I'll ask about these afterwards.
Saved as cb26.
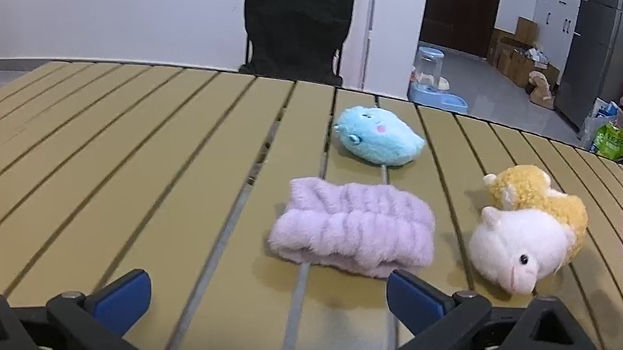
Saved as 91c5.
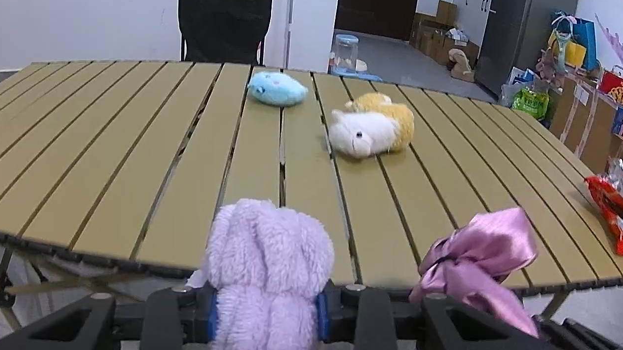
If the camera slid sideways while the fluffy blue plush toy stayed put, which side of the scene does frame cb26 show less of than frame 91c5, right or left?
right
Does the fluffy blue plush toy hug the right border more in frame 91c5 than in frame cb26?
no
